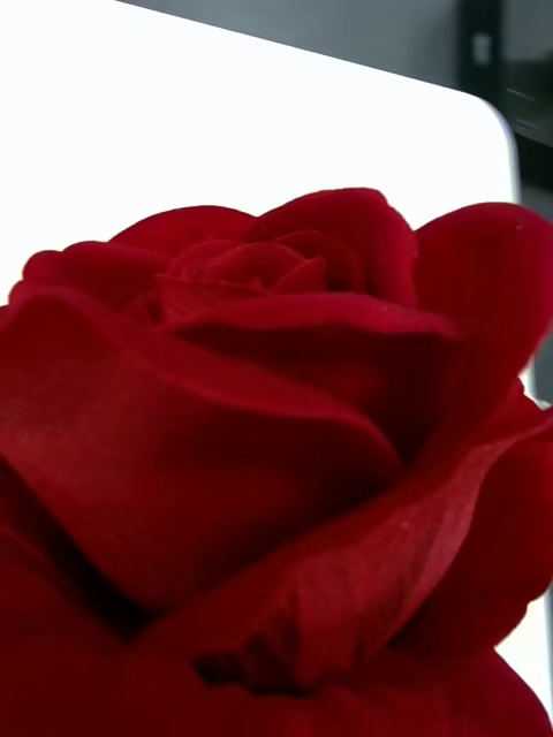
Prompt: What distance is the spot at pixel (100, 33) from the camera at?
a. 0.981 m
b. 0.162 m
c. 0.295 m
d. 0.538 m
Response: c. 0.295 m

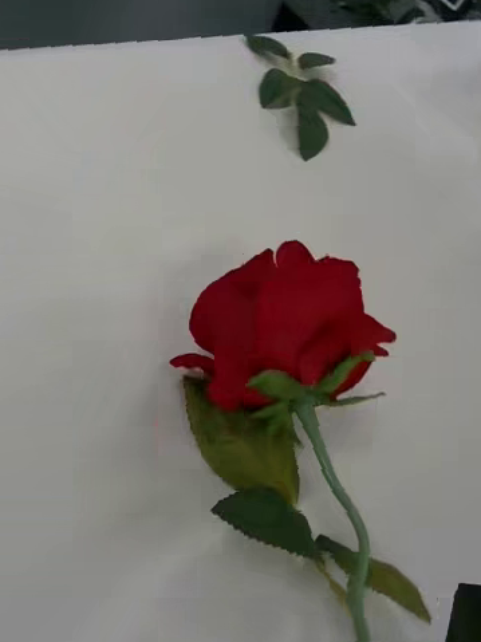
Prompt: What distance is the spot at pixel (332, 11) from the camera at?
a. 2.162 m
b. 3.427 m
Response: a. 2.162 m

